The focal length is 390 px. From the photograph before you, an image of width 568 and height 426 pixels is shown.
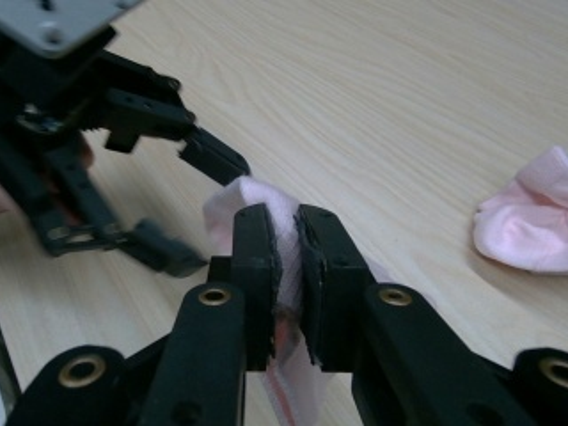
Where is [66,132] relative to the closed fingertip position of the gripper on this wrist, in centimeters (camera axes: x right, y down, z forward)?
(-9.8, -4.4, 5.6)

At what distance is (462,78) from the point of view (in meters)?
0.351

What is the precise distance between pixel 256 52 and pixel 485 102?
21.0cm

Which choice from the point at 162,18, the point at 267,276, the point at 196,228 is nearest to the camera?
the point at 267,276

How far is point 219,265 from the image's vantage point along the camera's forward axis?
0.293 ft

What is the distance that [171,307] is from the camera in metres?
0.237

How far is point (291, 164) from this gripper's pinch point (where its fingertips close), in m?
0.195

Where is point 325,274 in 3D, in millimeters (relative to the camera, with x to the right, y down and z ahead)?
(8, 13, 80)

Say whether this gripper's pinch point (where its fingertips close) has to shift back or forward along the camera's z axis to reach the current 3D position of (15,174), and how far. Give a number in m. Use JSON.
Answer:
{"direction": "forward", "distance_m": 0.037}

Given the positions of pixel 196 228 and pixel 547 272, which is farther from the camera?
pixel 196 228

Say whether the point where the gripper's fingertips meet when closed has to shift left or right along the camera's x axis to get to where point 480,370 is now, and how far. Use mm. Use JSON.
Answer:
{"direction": "right", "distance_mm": 30}

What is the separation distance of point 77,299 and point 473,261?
0.841 feet

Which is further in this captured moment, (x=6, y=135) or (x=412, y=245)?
(x=412, y=245)

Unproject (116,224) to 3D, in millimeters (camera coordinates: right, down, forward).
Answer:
(-74, 5, 164)

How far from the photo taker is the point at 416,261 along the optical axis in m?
0.256

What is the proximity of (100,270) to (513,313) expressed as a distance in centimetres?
25.9

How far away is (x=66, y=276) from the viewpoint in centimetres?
25.0

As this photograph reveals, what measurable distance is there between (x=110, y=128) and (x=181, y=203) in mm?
98

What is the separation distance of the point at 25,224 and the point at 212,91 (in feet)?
0.634

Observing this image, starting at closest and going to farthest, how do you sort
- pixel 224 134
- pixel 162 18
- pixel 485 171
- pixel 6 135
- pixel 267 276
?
pixel 267 276
pixel 6 135
pixel 485 171
pixel 224 134
pixel 162 18

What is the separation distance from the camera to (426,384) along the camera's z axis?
0.055 metres

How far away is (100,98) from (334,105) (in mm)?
208

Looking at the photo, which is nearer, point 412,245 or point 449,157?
point 412,245

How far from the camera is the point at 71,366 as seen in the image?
0.187 ft

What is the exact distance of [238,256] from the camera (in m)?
0.084

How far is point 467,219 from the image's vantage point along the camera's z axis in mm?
274

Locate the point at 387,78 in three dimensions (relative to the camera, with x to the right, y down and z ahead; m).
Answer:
(0.092, -0.120, 0.354)
